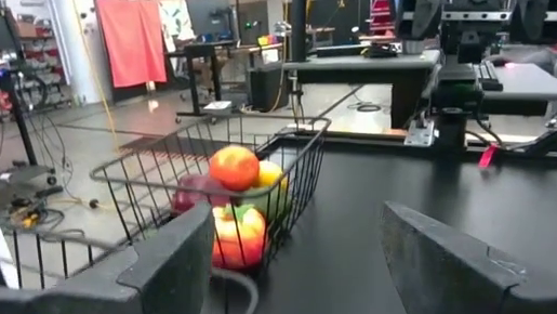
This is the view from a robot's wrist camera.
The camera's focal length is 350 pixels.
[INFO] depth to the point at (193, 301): 9cm.
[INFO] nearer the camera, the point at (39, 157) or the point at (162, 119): The point at (39, 157).
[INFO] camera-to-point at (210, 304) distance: 35cm.
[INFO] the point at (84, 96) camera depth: 515cm.
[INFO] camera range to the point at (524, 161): 62cm.
